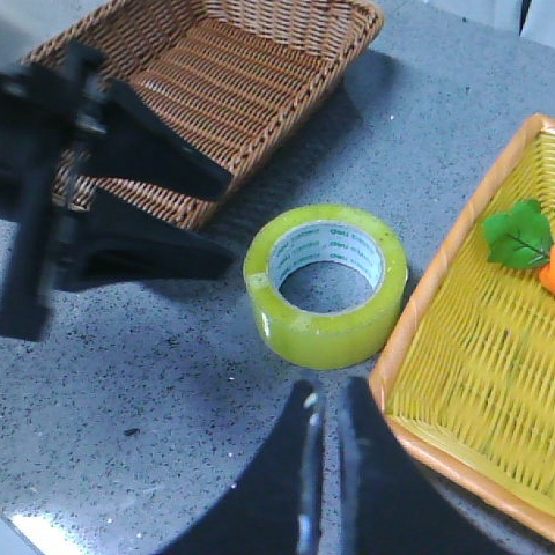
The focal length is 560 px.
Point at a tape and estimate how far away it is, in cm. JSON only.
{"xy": [319, 335], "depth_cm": 35.3}
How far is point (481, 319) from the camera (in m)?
0.40
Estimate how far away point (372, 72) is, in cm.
57.6
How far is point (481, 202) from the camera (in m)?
0.39
